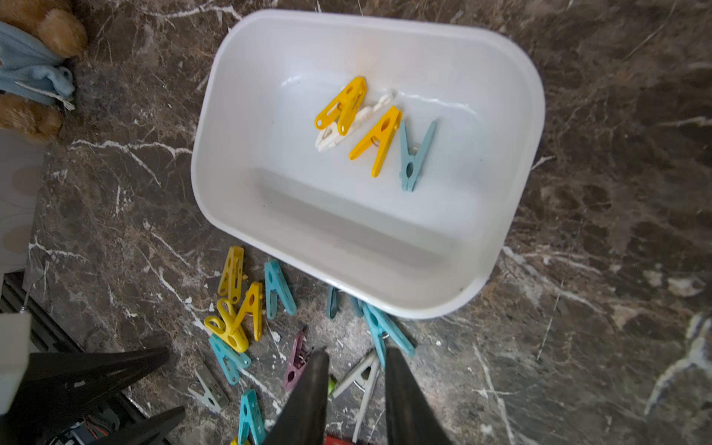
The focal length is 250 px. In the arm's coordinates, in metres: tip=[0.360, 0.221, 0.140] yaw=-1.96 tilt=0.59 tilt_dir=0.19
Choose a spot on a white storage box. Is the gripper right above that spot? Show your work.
White storage box: at (231, 115)
Going straight down, the gripper lands at: (391, 311)
Offset right in the picture ≈ -0.153 m
Offset up in the picture ≈ 0.144 m
Picture right, in the arm's axes = (cos(yaw), sin(yaw)) = (cos(-1.96), sin(-1.96)) = (-0.379, -0.925)
Picture up, in the arm's axes = (-sin(yaw), cos(yaw)) = (0.925, -0.379)
Move = offset right * picture right + offset up * picture up = -0.153 * (-0.379, -0.925) + 0.144 * (0.925, -0.379) = (0.191, 0.087) m
Goal = tip + move = (0.360, 0.221) + (0.191, 0.087) = (0.551, 0.308) m
Distance to move = sqrt(0.191^2 + 0.087^2) = 0.210 m
Lined up (within 0.02 m)? 0.210 >= 0.02, so no
